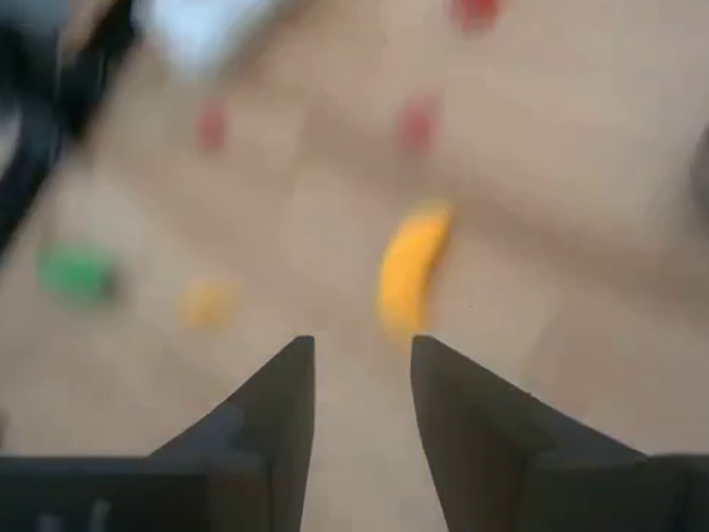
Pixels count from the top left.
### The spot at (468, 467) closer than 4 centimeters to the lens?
no

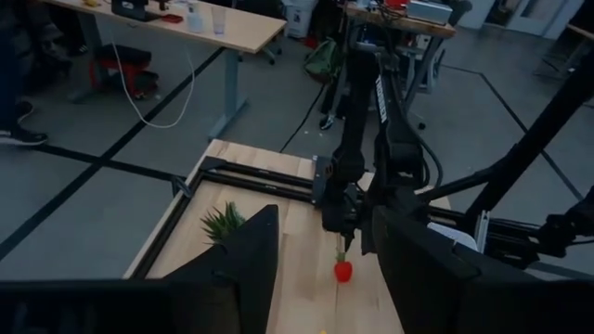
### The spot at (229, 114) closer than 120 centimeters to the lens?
no

